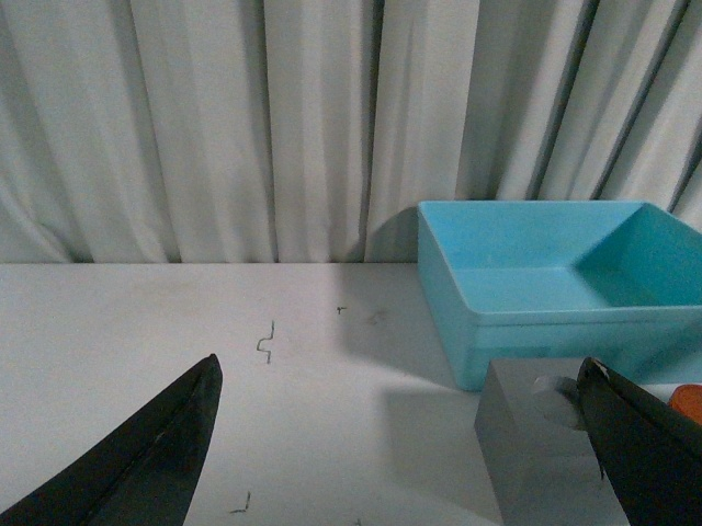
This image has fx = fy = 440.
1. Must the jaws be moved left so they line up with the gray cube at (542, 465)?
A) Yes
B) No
B
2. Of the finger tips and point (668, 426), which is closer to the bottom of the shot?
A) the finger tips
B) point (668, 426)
B
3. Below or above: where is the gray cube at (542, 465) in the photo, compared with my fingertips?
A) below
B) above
A
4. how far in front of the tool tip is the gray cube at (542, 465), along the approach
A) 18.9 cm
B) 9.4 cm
B
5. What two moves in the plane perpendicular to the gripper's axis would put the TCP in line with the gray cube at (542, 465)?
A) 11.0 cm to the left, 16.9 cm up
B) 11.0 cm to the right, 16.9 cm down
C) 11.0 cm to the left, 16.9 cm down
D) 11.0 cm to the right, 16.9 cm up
B
